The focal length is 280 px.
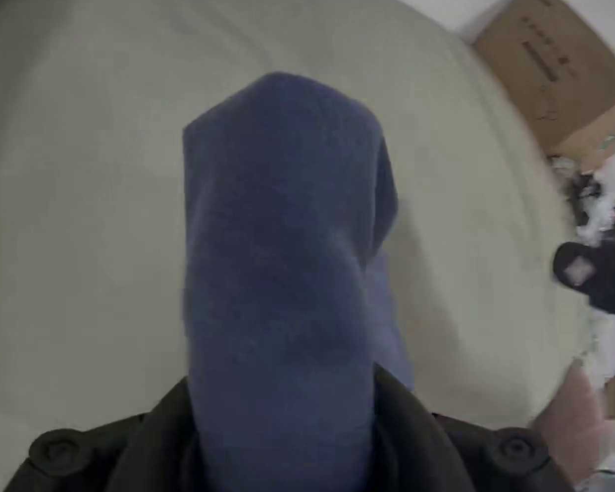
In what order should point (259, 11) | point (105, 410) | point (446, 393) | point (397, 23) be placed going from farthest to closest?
point (397, 23) → point (259, 11) → point (446, 393) → point (105, 410)

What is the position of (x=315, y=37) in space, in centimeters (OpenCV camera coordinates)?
(1.7, -31.0, 34.6)

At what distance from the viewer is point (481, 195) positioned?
379mm

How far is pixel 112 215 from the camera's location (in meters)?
0.173

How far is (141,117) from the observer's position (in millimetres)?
203

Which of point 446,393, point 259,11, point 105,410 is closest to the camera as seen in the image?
point 105,410

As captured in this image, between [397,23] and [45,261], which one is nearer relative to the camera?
[45,261]

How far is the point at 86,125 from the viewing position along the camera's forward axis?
179 mm

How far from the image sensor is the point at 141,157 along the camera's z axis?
0.194 metres

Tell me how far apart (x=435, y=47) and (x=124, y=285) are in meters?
0.827

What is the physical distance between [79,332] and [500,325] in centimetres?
43.8

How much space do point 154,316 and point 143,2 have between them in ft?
1.338

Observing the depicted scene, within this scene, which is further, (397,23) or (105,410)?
(397,23)

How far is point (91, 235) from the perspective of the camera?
0.163 m

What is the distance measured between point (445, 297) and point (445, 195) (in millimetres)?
136

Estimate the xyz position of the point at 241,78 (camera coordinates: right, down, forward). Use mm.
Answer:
(-69, -179, 261)

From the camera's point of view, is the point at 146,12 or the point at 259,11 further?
the point at 259,11

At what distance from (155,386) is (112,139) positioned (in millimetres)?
196

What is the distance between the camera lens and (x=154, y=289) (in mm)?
174

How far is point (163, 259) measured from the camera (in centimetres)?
18.2

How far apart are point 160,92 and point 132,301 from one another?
19.4 cm

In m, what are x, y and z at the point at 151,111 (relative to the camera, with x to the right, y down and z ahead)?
(-0.140, -0.120, 0.208)

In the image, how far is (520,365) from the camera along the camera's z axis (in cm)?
30.5
